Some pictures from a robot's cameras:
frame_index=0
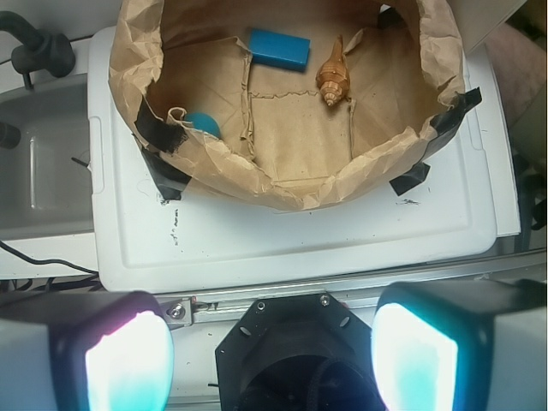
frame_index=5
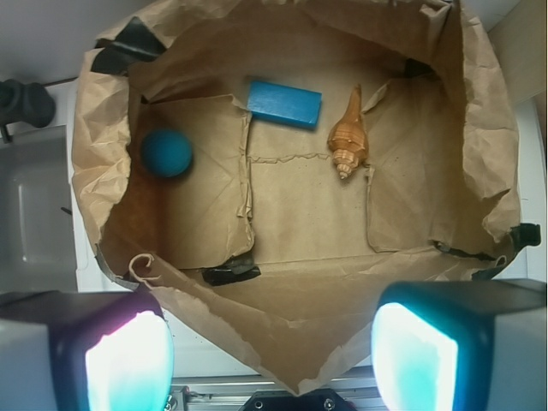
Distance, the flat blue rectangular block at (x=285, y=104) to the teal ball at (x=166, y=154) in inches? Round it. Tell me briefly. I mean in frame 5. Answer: ~4 in
